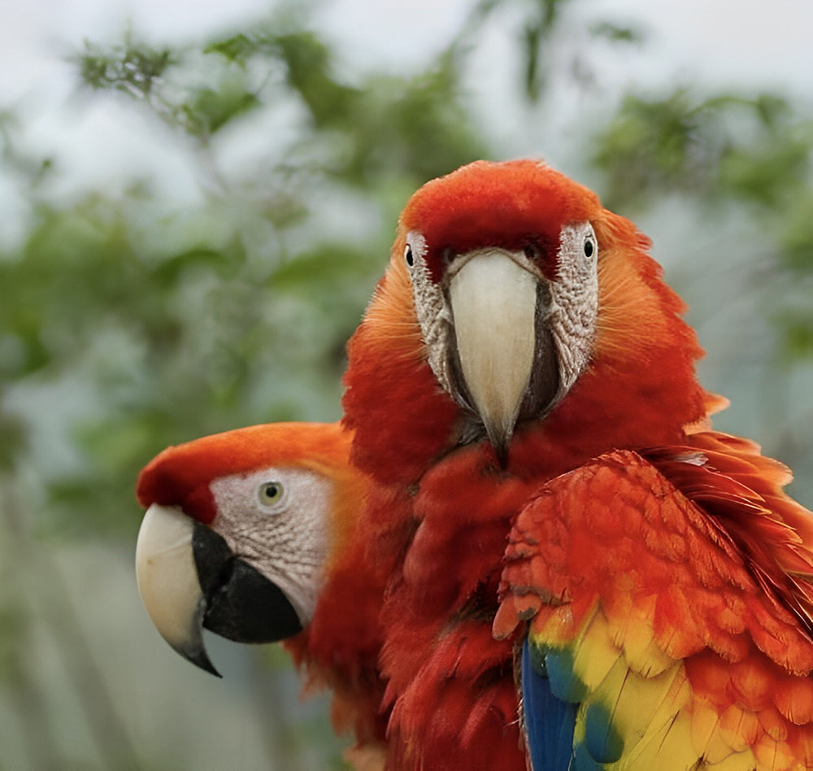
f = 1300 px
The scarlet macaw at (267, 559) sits 0.43 metres from the camera.
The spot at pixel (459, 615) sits 0.35 metres from the camera.
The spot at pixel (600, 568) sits 0.32 metres from the camera.
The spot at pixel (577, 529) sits 0.32 metres from the camera.
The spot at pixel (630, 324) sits 0.35 metres from the camera.
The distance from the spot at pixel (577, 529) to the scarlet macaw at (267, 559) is 0.14 metres.
